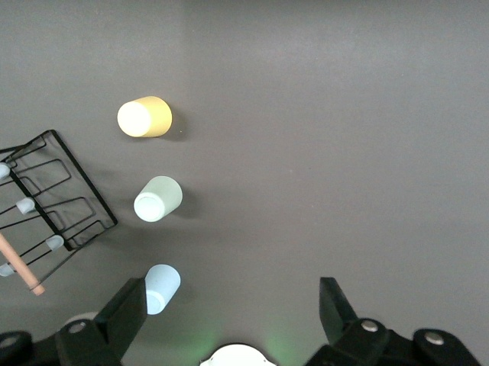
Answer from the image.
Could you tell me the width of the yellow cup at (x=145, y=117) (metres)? around 0.068 m
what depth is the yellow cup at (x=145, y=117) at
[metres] around 0.481 m
